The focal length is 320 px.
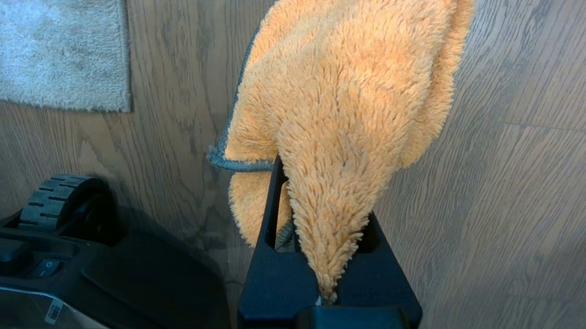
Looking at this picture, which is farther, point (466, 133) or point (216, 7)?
point (466, 133)

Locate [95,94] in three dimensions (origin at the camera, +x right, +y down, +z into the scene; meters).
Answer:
(-0.276, -0.099, 0.430)

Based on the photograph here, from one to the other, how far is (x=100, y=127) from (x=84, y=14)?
0.16 m

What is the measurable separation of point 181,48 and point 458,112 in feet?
1.30

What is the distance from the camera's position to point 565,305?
1.963 ft

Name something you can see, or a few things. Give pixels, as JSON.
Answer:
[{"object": "fluffy orange cloth", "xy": [354, 95]}]

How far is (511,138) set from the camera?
0.46 metres

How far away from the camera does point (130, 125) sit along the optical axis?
1.547 feet

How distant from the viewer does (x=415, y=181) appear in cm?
49.6

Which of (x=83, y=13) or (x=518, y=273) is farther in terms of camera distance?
(x=518, y=273)

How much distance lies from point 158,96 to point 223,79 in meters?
0.10

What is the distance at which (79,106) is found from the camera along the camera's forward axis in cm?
43.3

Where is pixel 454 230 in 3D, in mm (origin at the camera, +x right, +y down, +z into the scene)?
(271, 111, 534)

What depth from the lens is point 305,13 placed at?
0.409 feet

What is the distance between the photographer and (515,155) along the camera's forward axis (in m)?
0.47

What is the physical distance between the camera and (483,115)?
45.0 centimetres

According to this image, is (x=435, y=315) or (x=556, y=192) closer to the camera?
(x=556, y=192)
